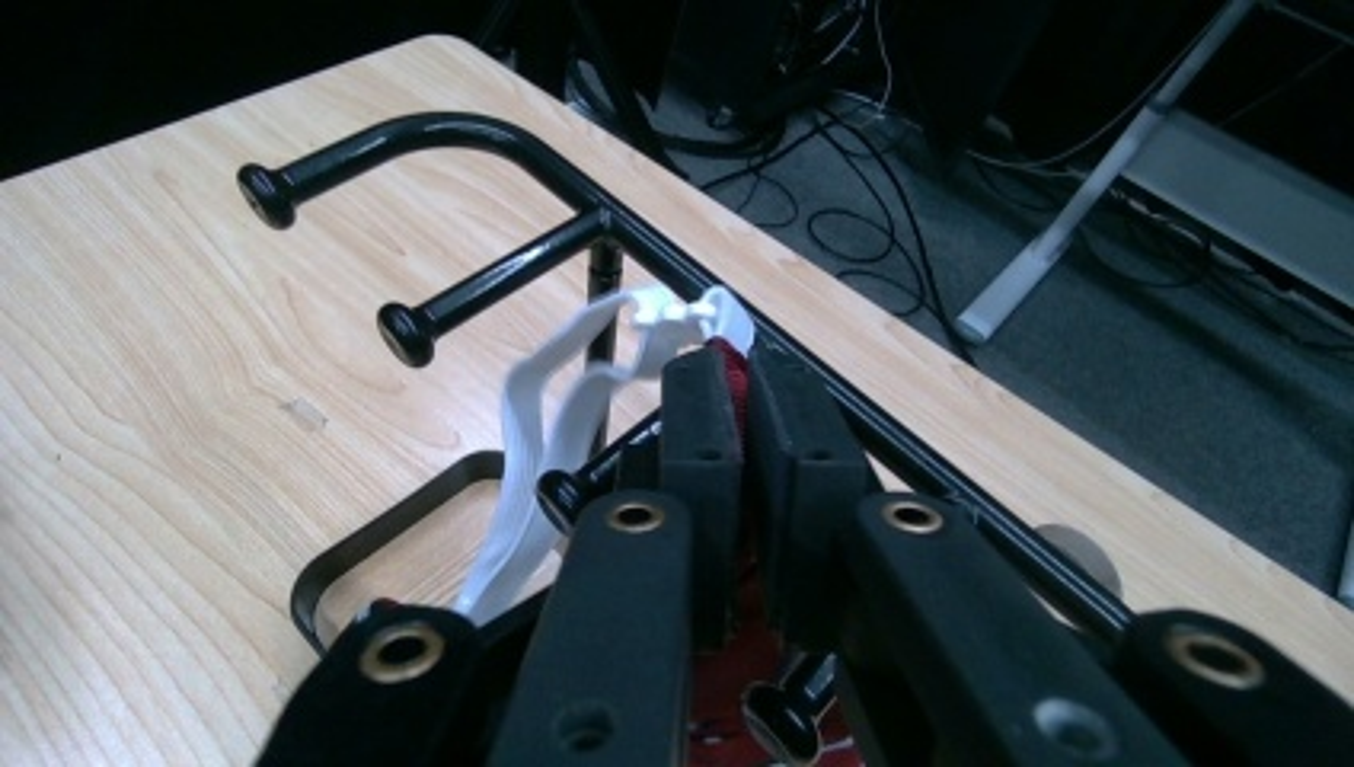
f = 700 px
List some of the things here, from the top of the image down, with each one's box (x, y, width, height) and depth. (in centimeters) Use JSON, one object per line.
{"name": "black cable", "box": [568, 58, 218, 102], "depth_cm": 152.9}
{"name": "black cable", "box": [1076, 189, 278, 175], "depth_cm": 173.2}

